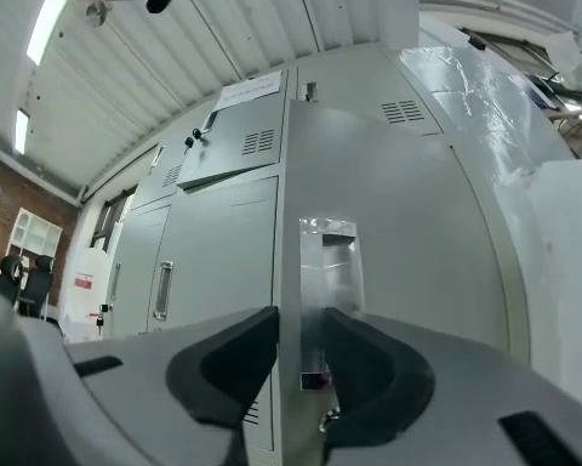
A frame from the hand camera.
- Is the camera more than 0.08 meters away from point <297, 353>?
= Yes
- Need depth of point <165, 84> from the camera. Measure in metres. Round it.
= 1.28
- At what distance from the camera does point <420, 107> appear? Measure in metres. Round it.
= 0.25
- How far into the scene is point <249, 92>, counting from the camera? Measure in metres. Round it.
= 0.46
- How far is point <297, 353> away from point <247, 182>? Measure in metres. Round it.
= 0.29
- Find the distance between point <155, 171> and the camera. Measure in metres. Round it.
= 0.53
- Report the point-to-point distance between point <165, 84> and point <249, 92>. Measure in metres. Round it.
= 1.73
